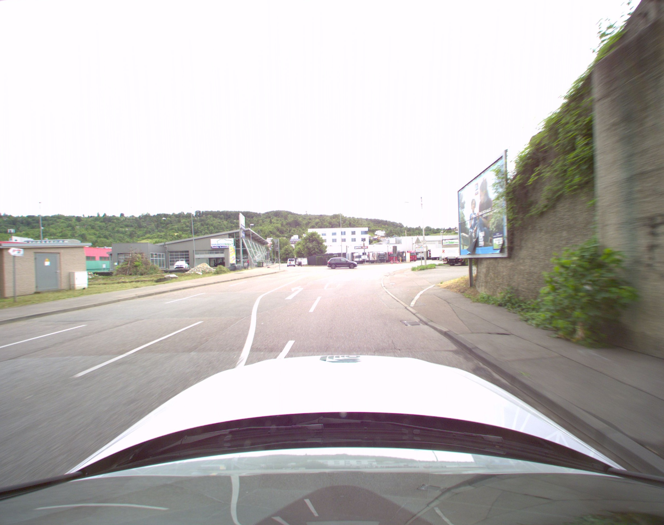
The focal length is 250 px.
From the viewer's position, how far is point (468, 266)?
31.1 feet

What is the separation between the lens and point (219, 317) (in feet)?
22.1

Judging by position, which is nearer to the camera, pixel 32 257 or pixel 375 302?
pixel 375 302

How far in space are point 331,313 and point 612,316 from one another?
18.1 feet

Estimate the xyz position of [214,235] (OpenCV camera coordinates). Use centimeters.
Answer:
(-2862, -578, 5827)

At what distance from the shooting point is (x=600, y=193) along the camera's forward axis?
3.71m

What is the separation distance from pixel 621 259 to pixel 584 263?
460 millimetres

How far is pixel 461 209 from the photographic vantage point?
992cm

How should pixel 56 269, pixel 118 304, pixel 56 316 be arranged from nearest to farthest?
1. pixel 56 316
2. pixel 118 304
3. pixel 56 269

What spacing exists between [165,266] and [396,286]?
198ft

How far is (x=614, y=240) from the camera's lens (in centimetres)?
356

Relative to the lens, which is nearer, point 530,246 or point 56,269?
point 530,246

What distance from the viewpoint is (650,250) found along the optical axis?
316 centimetres

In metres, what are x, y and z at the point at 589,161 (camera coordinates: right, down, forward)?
(3.93, -1.53, 3.86)

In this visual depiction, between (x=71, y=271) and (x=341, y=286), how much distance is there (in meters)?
17.7

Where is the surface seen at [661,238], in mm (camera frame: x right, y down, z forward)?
(4001, -279, 3057)

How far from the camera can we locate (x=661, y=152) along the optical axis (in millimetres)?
3021

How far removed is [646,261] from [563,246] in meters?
0.99

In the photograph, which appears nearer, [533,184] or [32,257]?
[533,184]

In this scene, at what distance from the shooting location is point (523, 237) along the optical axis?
6.19 m

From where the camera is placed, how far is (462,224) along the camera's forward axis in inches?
392

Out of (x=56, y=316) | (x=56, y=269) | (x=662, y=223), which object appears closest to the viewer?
(x=662, y=223)

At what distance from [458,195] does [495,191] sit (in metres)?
3.22
